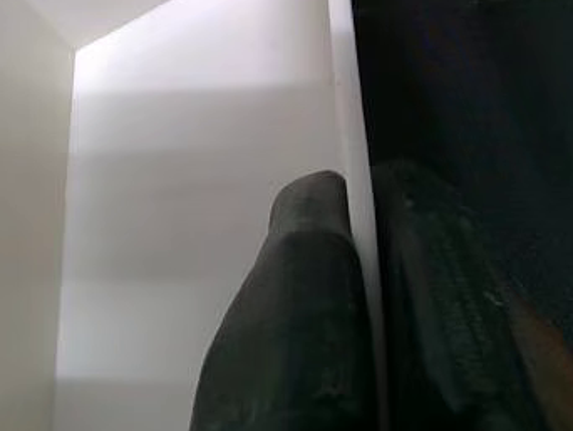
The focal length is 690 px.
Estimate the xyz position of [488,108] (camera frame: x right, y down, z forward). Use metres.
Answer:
(0.039, -0.021, 0.129)

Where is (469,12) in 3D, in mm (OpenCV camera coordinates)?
(38, -42, 135)

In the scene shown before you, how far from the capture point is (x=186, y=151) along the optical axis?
14.0cm

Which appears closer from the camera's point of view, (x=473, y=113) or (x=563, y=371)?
(x=563, y=371)

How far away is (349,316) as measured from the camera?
66 millimetres

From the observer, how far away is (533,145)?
0.125m

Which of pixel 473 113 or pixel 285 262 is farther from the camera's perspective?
pixel 473 113

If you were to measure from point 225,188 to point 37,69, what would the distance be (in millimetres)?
45

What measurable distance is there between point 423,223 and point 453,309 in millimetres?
12

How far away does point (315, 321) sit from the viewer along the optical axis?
0.211ft

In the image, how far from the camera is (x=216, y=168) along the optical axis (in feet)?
0.452

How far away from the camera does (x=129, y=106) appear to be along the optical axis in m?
0.145

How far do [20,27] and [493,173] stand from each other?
0.097 m

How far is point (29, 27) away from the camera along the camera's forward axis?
0.136 m

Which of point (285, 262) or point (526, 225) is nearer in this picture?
point (285, 262)

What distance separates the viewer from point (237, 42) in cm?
14.1

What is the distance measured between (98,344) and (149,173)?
35 mm

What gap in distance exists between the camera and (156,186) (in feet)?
0.458

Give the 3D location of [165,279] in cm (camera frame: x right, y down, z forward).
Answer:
(-2.4, 1.2, 13.6)

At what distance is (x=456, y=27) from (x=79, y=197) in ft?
0.279

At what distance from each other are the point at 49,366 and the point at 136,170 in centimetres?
4.1
